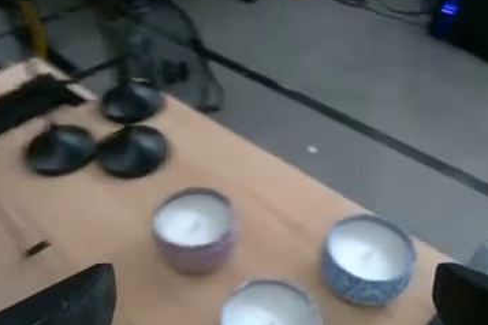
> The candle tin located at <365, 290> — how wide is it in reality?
The candle tin located at <365, 290> is approximately 5.9 centimeters in width.
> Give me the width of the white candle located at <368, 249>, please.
The breadth of the white candle located at <368, 249> is about 5.4 centimeters.
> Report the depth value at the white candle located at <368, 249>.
From the viewpoint of this photo, the white candle located at <368, 249> is 29.8 centimeters away.
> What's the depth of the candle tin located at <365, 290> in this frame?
Along the camera's viewing axis, the candle tin located at <365, 290> is 27.8 centimeters out.
